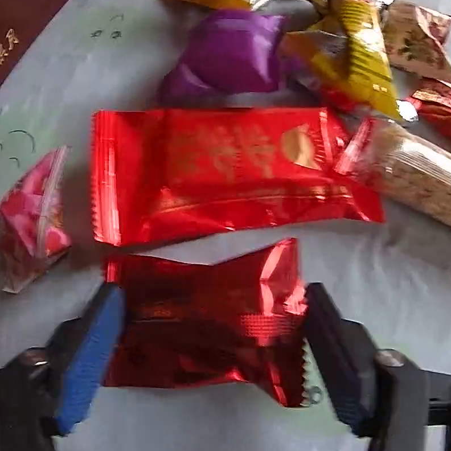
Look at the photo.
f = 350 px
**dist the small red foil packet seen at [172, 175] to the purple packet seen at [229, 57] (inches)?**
Approx. 2.2 inches.

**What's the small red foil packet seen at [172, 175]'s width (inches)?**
Approx. 1.9 inches.

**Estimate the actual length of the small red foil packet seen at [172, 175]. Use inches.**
Approx. 3.7 inches.

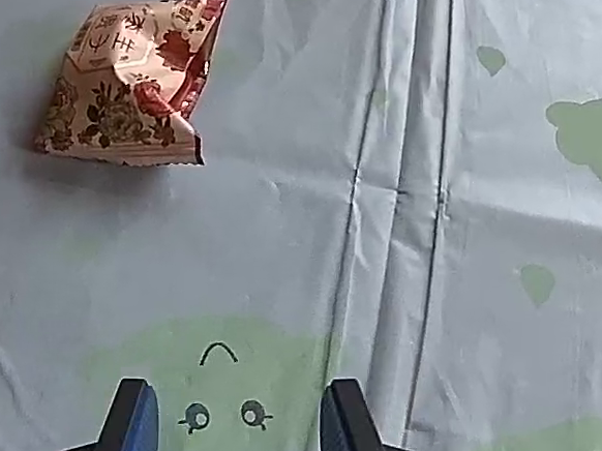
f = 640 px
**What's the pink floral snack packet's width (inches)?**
Approx. 1.8 inches.

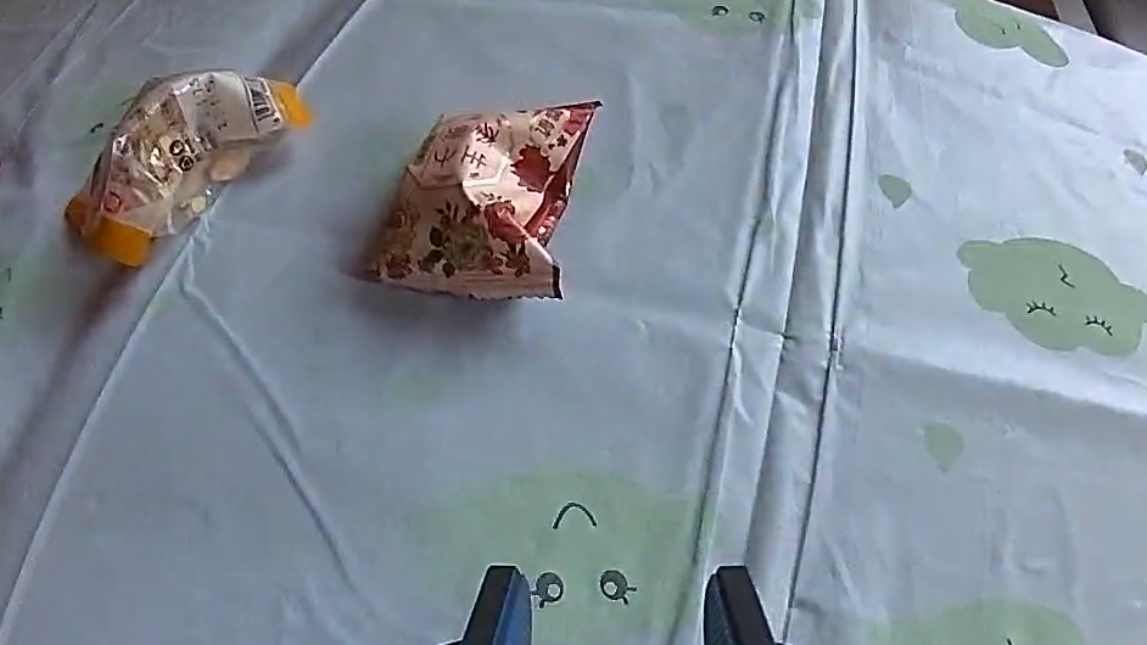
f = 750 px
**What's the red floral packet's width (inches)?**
Approx. 1.8 inches.

